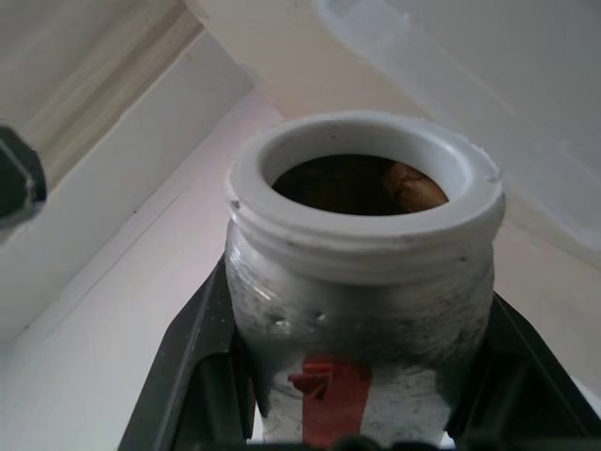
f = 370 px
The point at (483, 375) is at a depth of 2.5 inches.
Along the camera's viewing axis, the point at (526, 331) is 2.6 inches out.
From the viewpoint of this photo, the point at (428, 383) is 2.4 inches away.
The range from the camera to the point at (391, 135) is 2.5 inches.
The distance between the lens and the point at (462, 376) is 2.5 inches.
